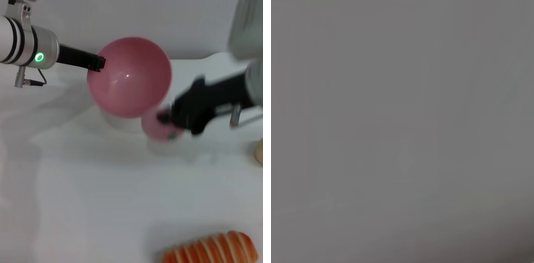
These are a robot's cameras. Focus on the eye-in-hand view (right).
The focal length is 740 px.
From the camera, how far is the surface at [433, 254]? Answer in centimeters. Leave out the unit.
37.4
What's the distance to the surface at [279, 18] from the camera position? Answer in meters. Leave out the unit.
0.236
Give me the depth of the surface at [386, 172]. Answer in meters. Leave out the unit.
0.313
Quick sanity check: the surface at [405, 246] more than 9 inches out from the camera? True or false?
True.
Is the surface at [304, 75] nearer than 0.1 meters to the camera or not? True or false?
False.
